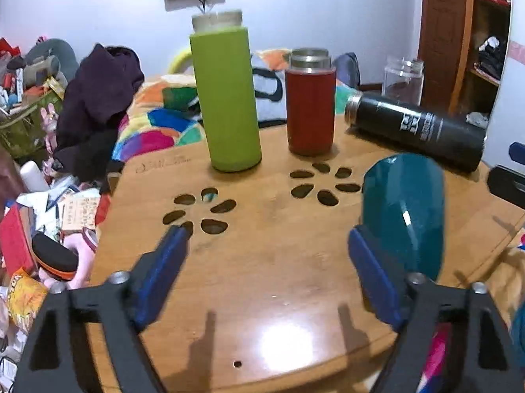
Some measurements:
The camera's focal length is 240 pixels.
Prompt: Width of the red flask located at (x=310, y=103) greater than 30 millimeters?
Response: Yes

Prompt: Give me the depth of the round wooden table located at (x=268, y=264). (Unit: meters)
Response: 0.179

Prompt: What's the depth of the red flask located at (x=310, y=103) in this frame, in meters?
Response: 0.264

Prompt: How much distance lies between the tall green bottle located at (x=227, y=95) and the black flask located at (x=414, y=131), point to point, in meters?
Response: 0.233

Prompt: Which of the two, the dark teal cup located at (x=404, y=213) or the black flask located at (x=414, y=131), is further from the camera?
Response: black flask

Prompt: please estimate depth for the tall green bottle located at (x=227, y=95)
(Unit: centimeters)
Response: 23.9

